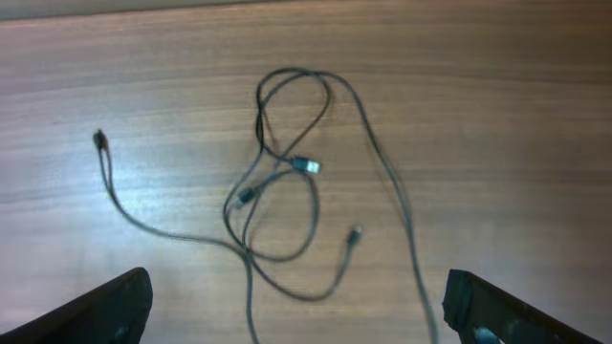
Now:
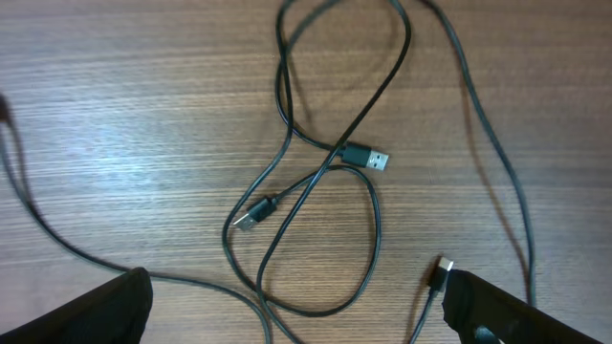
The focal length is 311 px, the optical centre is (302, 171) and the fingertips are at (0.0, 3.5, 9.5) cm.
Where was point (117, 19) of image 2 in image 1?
[169, 92]
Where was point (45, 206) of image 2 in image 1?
[121, 196]
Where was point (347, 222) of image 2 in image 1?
[297, 204]
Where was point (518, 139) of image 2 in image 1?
[397, 153]
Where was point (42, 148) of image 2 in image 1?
[122, 163]
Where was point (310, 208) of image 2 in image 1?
[275, 196]
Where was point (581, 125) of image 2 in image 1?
[433, 145]
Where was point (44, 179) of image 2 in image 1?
[122, 180]
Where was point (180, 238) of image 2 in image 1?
[198, 215]
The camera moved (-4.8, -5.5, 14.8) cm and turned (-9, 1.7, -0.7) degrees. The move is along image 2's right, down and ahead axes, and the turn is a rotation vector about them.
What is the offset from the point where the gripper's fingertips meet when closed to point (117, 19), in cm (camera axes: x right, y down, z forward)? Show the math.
Match in image 1: (169, 92)
Lens distortion: small
Corrected for the turn = (169, 92) rotated by (9, -1.7, 0.7) degrees = (151, 34)
Disparity in x = 151 − 117 = 34 px
Pixels from centre = 151 − 302 = -151 px
Depth = (focal length × move right − pixels from centre × move ahead) ÷ disparity = (311 × (-4.8) − (-151) × 14.8) ÷ 34 = (-1492.8 − (-2234.8)) ÷ 34 = 742 ÷ 34 = 21.8 cm
Right of the camera ≈ -13.2 cm
Down from the camera ≈ -10.8 cm
Offset = (right, down, depth) − fingertips = (-13.2, -10.8, 21.8) − (0.0, 3.5, 9.5) = (-13.2, -14.3, 12.3) cm
Between the fingers? no
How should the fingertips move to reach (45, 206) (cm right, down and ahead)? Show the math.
Match in image 1: (121, 196)
Lens distortion: small
Corrected for the turn = (121, 196) rotated by (9, -1.7, 0.7) degrees = (108, 145)
Disparity in x = 108 − 45 = 63 px
Pixels from centre = 108 − 302 = -194 px
Depth = (focal length × move right − pixels from centre × move ahead) ÷ disparity = (311 × (-4.8) − (-194) × 14.8) ÷ 63 = (-1492.8 − (-2871.2)) ÷ 63 = 1378.4 ÷ 63 = 21.9 cm
Right of the camera ≈ -18.4 cm
Down from the camera ≈ 2.5 cm
Offset = (right, down, depth) − fingertips = (-18.4, 2.5, 21.9) − (0.0, 3.5, 9.5) = (-18.4, -1.0, 12.4) cm
Between the fingers? no
